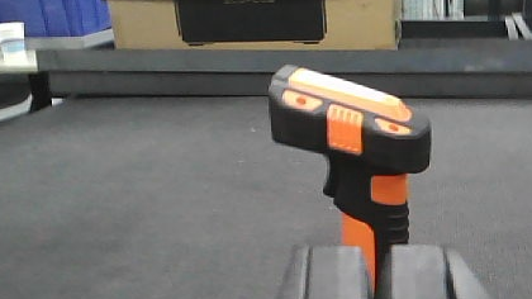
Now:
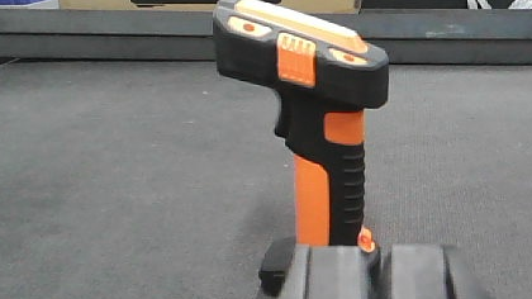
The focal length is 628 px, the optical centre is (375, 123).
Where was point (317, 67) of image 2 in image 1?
[364, 137]
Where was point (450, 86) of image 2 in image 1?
[489, 122]
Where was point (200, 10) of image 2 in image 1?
[248, 48]
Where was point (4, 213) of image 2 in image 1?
[72, 257]
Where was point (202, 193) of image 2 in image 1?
[252, 237]
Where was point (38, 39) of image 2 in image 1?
[96, 77]
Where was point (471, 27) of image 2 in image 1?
[510, 60]
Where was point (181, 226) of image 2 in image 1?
[234, 271]
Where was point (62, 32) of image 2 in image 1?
[118, 69]
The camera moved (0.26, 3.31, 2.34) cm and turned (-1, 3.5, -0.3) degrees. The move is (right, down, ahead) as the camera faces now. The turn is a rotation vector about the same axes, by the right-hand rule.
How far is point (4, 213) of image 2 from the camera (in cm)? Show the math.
In image 1: (72, 257)
Lens distortion: small
With the camera's turn undone = (72, 257) rotated by (1, -3.5, 0.3) degrees = (24, 248)
Shift in y = 248 - 213 = 35 px
Pixels from centre = 248 - 123 = 125 px
Depth = (focal length * move down - pixels from centre * move ahead) / shift = (628 * 3.31 - 125 * 2.34) / 35 = (2078.68 - 292.5) / 35 = 1786.18 / 35 = 51.0 cm
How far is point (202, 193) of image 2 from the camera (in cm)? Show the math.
In image 1: (252, 237)
Lens distortion: small
With the camera's turn undone = (252, 237) rotated by (1, -3.5, 0.3) degrees = (211, 226)
Shift in y = 226 - 193 = 33 px
Pixels from centre = 226 - 123 = 103 px
Depth = (focal length * move down - pixels from centre * move ahead) / shift = (628 * 3.31 - 103 * 2.34) / 33 = (2078.68 - 241.02) / 33 = 1837.66 / 33 = 55.7 cm
